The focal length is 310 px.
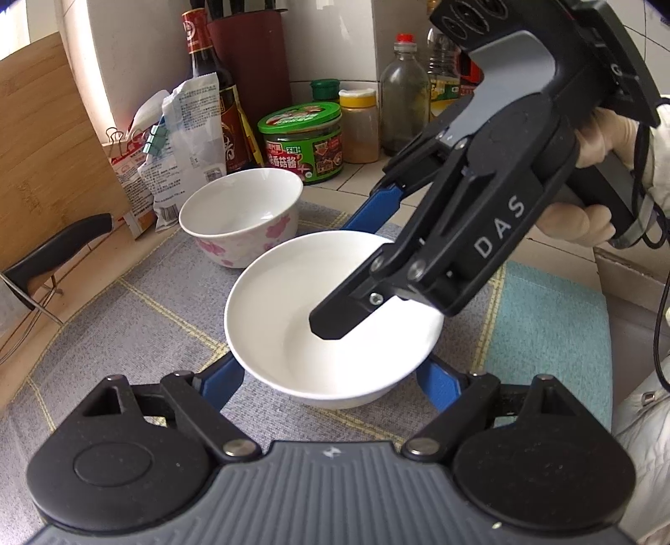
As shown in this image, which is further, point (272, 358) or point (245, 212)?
point (245, 212)

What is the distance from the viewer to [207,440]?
0.062m

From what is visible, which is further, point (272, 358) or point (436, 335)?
point (272, 358)

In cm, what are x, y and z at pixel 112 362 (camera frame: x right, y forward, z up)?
(-17.6, 20.0, -6.4)

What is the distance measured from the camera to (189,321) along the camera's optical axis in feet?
0.742

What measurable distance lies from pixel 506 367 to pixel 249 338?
158 millimetres

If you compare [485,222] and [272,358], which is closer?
[485,222]

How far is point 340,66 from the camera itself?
0.374 metres

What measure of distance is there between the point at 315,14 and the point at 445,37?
0.193 metres

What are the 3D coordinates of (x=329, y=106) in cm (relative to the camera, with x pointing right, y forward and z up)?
(-0.3, 34.5, 21.7)

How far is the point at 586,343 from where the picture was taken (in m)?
0.174

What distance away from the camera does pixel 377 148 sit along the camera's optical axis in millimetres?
395

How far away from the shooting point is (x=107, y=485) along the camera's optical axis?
0.118ft

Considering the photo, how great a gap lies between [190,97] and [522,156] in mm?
344

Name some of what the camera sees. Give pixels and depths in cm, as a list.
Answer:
- plain white bowl (292, 319): 19.0 cm
- turquoise cloth (544, 336): 18.6 cm
- flowered white bowl (240, 218): 29.7 cm
- grey checked cloth (125, 336): 21.9 cm

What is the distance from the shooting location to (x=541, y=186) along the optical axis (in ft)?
0.240

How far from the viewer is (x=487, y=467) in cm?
4.7

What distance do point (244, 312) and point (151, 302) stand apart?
135mm
